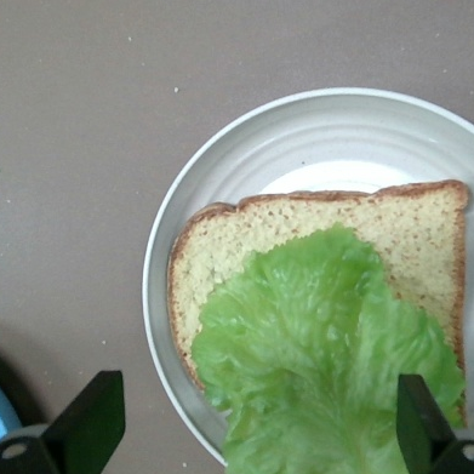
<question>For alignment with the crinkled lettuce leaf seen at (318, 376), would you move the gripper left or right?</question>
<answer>right</answer>
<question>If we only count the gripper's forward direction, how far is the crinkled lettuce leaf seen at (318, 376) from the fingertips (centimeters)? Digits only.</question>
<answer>0.6</answer>
